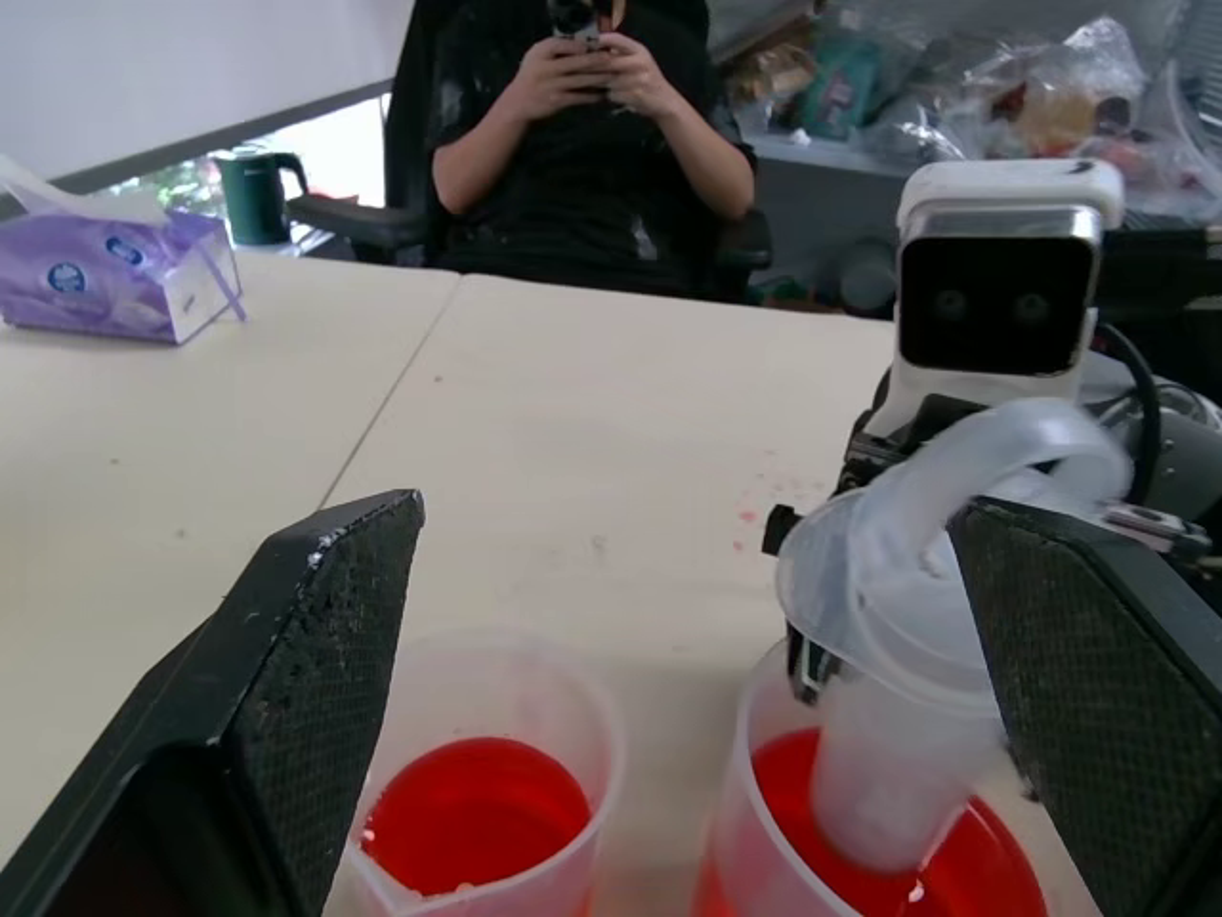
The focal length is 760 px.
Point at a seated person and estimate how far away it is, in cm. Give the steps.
Pixel: (592, 132)
Edges: (428, 140), (750, 150)
Apparent size = √((750 - 428)² + (150 - 140)²) = 322 px
Real size ≈ 45.2 cm
Depth = focal length × real size / apparent size = 760 × 45.2 / 322 = 106.7 cm
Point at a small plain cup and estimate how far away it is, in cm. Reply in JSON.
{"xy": [489, 803], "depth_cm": 23.4}
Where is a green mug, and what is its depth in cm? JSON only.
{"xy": [256, 191], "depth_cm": 138.8}
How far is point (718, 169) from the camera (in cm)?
101.9
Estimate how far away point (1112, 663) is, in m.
0.069
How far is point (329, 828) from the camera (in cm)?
7.1
